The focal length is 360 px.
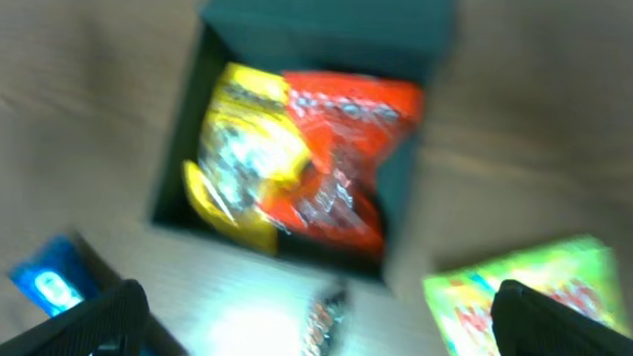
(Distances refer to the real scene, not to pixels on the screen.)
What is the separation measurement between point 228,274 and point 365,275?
14.2 centimetres

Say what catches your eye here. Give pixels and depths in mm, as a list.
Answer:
- container (332, 25): 279 mm

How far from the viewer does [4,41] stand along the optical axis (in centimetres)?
41.9

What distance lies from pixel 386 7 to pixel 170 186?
0.759 feet

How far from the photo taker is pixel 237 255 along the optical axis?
13.66 inches

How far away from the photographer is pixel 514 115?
0.325m

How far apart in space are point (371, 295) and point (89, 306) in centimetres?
28.0

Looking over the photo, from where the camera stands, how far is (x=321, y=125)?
31.4 centimetres

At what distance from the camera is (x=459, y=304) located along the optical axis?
0.291 meters

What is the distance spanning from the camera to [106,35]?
40.0 centimetres

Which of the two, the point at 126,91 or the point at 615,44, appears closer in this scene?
the point at 615,44

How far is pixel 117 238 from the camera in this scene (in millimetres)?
368

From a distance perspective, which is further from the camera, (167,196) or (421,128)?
(421,128)

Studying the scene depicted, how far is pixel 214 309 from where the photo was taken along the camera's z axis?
1.129 ft

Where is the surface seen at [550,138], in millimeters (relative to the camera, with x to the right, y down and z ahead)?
(210, -35, 318)

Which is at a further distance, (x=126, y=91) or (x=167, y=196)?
(x=126, y=91)

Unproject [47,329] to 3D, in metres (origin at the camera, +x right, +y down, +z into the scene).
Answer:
(-0.049, 0.028, 0.065)

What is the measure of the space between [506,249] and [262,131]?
0.239m
